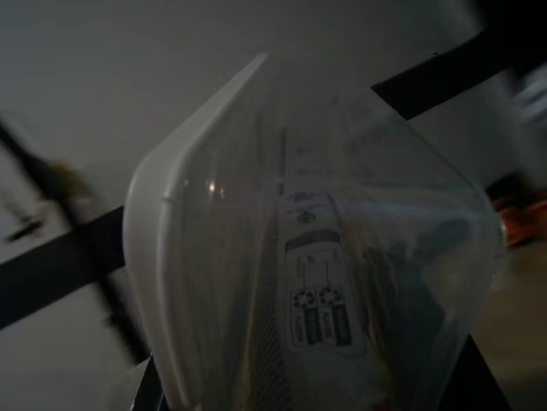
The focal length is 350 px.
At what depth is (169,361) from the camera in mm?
115

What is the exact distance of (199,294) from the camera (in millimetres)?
161

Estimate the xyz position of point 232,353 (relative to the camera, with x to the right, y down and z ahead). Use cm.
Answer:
(-1.4, 5.0, 11.3)

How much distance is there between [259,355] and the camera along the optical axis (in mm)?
107

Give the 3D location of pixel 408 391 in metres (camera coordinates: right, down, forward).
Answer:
(0.038, 0.054, 0.098)

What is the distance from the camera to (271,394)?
0.098 m

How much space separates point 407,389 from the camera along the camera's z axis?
99 millimetres

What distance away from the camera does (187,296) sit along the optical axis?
160 mm

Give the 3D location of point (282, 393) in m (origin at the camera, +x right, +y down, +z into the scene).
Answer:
(0.002, 0.054, 0.097)

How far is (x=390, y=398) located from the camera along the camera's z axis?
0.319 feet

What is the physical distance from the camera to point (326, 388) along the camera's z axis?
9.7 cm

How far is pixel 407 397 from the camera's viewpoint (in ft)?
0.318

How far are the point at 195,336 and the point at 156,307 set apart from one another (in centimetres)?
3.8

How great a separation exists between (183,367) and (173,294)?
0.056 m
